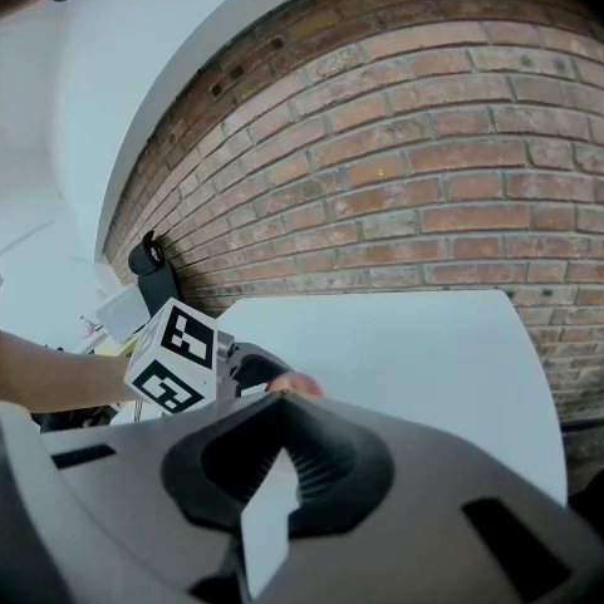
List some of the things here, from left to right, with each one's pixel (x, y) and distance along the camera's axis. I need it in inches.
1. white box: [126, 310], 33.6 in
2. black office chair: [157, 281], 28.6 in
3. white marker cube: [172, 364], 4.9 in

